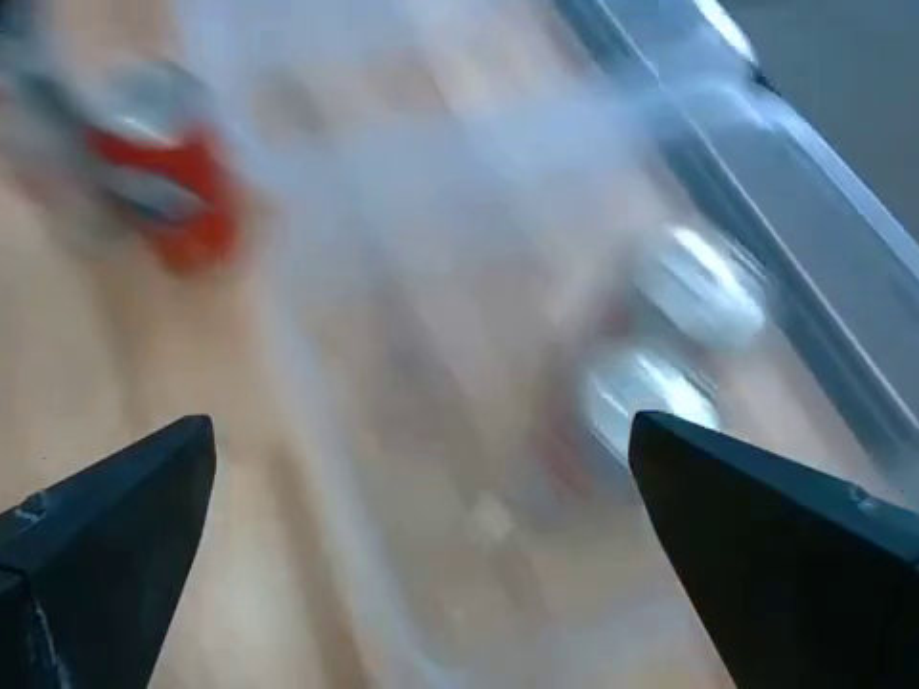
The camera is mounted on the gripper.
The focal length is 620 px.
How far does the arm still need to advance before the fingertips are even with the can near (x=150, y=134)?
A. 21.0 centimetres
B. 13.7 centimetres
A
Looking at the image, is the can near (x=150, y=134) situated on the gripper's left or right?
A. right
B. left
B
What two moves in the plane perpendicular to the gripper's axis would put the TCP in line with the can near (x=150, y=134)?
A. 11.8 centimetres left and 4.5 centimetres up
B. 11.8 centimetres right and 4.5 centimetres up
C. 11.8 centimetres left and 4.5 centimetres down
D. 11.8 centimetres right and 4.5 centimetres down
A
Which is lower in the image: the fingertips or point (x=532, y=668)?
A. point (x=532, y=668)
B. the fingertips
A
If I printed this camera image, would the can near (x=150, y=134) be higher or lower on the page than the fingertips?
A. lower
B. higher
B
